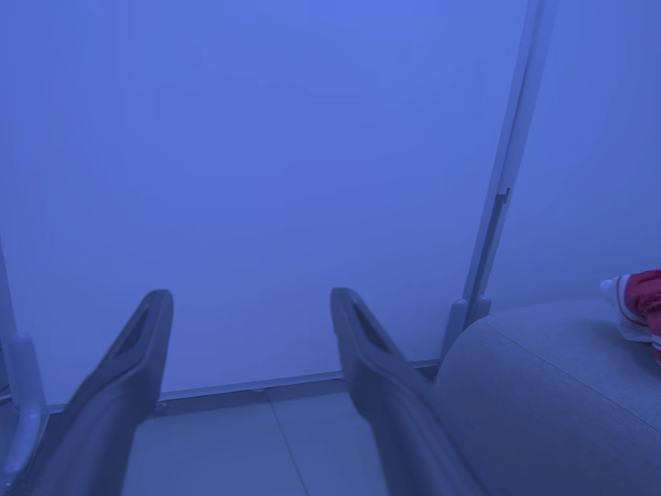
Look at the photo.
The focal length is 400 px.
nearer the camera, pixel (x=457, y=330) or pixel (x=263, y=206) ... pixel (x=263, y=206)
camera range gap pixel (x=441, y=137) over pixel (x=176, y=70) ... 25.2 cm
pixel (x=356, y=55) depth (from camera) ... 67.2 cm
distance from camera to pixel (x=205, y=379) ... 76.7 cm
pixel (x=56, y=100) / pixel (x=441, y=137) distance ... 66.8 cm
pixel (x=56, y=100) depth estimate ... 49.5 cm
